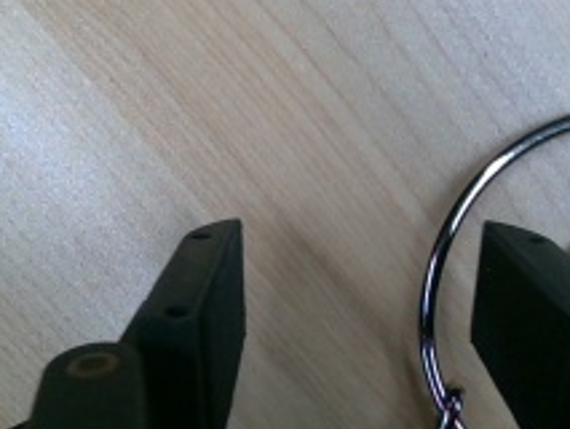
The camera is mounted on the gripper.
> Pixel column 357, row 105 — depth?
Roughly 118 mm.
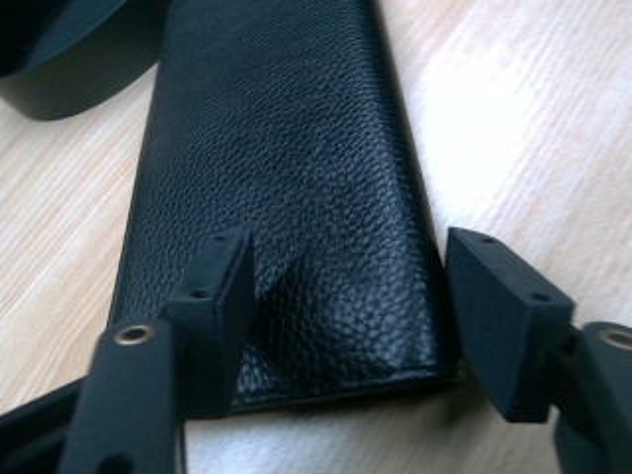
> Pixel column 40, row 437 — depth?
Roughly 62 mm.
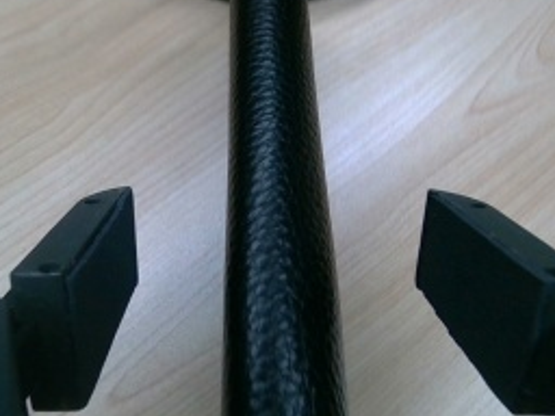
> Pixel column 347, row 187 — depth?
Roughly 198 mm.
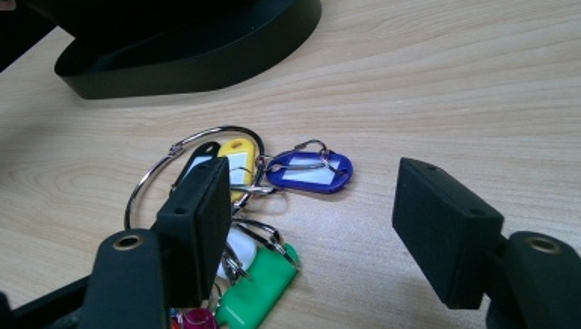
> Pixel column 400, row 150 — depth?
Roughly 158 mm.
